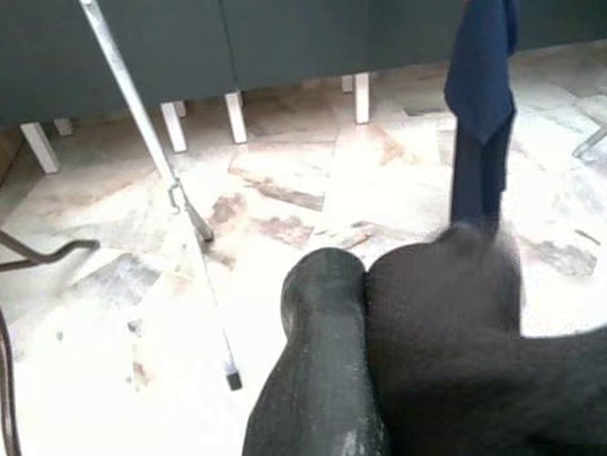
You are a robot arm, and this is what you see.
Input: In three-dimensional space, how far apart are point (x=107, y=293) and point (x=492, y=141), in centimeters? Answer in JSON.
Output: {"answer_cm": 88.7}
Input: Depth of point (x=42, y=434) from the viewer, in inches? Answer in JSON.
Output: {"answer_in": 37.6}
